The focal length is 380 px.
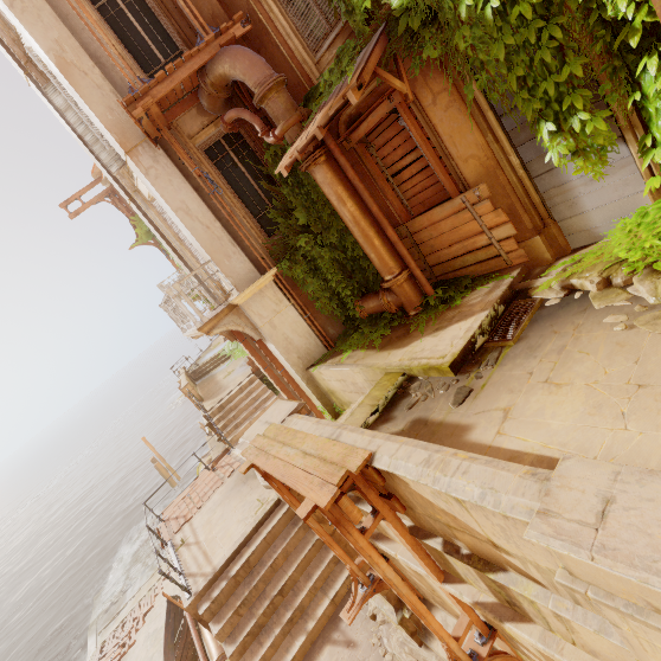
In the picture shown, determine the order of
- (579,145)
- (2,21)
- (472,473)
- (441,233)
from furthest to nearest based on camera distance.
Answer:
(2,21) > (441,233) > (579,145) > (472,473)

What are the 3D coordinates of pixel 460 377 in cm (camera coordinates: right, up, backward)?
(185, -67, -557)

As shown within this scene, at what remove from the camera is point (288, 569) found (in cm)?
860

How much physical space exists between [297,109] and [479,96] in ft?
9.53

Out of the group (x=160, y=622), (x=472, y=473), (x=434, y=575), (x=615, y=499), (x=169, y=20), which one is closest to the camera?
(x=615, y=499)

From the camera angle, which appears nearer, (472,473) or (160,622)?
(472,473)

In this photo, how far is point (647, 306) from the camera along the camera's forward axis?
4.45 m

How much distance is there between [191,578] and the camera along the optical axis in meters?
9.30

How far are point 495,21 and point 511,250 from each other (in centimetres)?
336

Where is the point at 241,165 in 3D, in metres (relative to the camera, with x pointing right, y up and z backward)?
(-2.17, 3.96, -8.94)

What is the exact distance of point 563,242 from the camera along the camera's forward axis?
6.40 meters

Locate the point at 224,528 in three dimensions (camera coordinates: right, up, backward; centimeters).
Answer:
(-292, -540, -1024)

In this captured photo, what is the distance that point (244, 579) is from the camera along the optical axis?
28.8 feet

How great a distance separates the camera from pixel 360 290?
8991mm

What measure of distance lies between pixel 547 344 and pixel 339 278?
186 inches

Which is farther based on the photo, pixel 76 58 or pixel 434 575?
pixel 76 58

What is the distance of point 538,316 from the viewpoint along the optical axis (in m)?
5.62

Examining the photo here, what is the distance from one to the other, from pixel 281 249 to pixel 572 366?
6545 mm

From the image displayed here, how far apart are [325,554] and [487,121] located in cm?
910

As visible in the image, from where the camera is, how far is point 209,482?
43.4 ft

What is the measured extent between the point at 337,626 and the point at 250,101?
10899mm

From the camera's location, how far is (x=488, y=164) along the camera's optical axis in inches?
242

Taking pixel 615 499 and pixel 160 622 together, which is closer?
pixel 615 499
